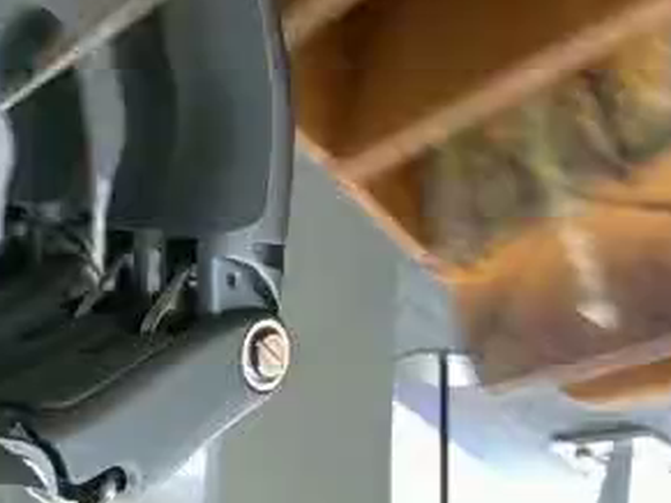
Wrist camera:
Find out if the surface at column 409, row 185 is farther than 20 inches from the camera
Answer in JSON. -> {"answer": false}
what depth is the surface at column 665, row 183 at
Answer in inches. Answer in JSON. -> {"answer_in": 6}
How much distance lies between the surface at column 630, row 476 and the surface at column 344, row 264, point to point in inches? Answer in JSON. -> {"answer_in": 87}
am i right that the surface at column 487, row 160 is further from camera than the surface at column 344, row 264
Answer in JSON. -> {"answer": false}
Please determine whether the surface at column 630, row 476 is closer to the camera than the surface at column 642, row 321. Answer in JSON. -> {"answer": false}
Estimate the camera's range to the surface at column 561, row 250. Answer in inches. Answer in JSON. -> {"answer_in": 7}
